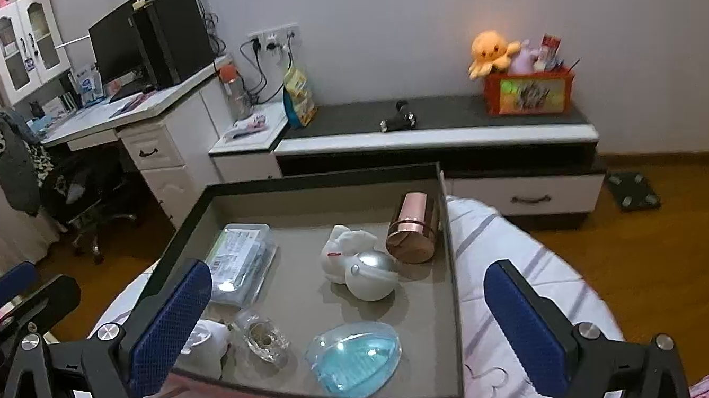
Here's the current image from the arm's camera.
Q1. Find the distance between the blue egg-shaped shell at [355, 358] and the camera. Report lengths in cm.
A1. 22.0 centimetres

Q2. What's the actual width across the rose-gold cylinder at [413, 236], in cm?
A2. 4.0 centimetres

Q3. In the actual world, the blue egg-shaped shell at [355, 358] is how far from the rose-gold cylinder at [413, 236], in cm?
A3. 11.4 centimetres

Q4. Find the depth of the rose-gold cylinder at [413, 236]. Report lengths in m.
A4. 0.275 metres

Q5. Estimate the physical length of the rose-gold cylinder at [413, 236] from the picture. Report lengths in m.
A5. 0.070 metres

